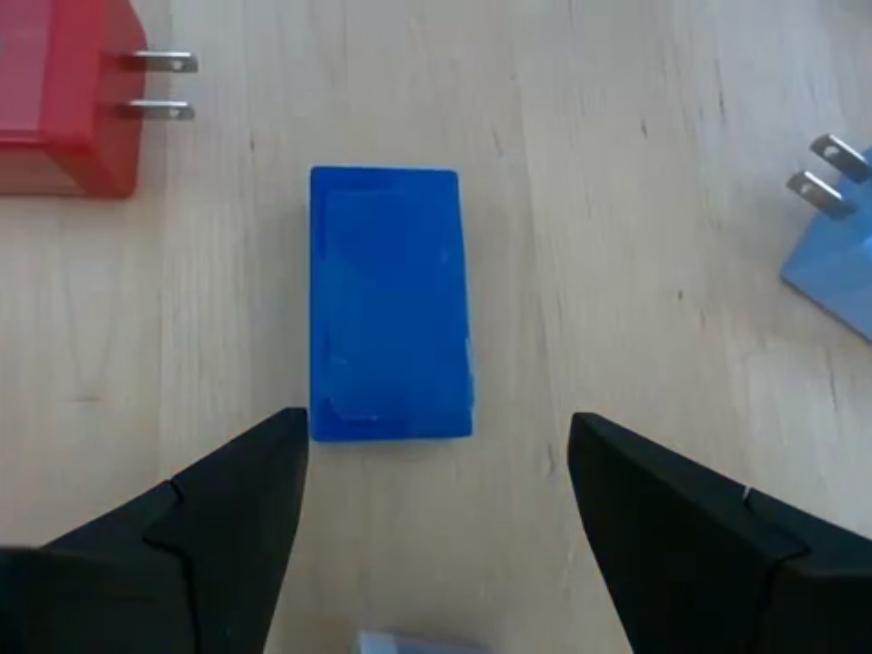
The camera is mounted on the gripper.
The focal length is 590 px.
**Question:** To pass between the blue block at (389, 302) and the blue plug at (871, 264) without going around either, which side of the blue plug should the fingers skim past, left or right?
**Answer:** left

**Question:** If the robot clears objects from left to right in the image, which does it pick first, the blue block at (389, 302) or the blue plug?
**Answer:** the blue block

